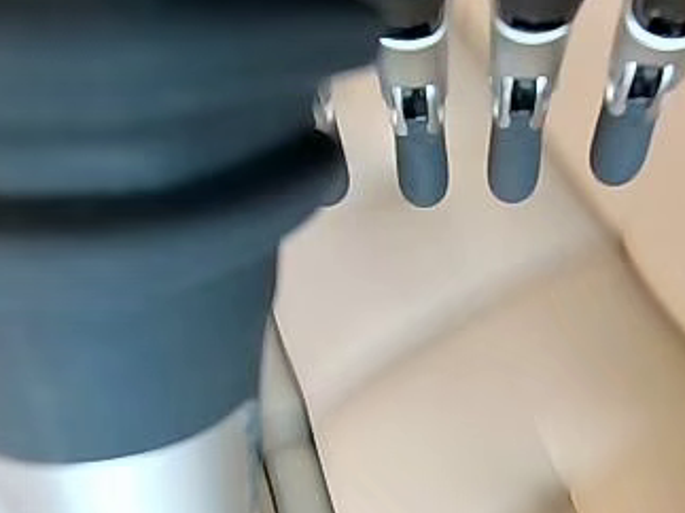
Report the depth value at the spot at pixel (7,155). Tell me briefly.
=> Approximately 4.8 centimetres.
Of the two, the spot at pixel (539,242) and the spot at pixel (11,174), which one is farther back? Tell me briefly.
=> I'd go with the spot at pixel (539,242).
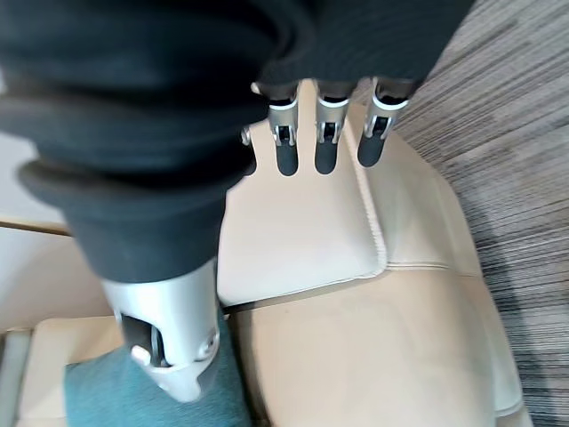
Report the depth value at the spot at pixel (147,312). Tell me briefly.
=> Approximately 8.0 centimetres.
Of the two, the spot at pixel (164,366) and the spot at pixel (354,379), which one is farther back? Tell me briefly.
=> I'd go with the spot at pixel (354,379).
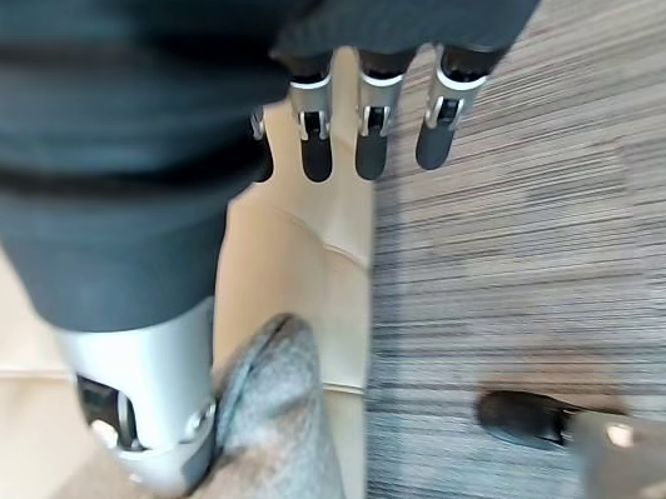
Report the depth value at the spot at pixel (34,300). Tell me briefly.
=> Approximately 7.0 centimetres.
Of the two, the spot at pixel (498,169) and the spot at pixel (177,245), which one is farther back? Tell me briefly.
=> I'd go with the spot at pixel (498,169).
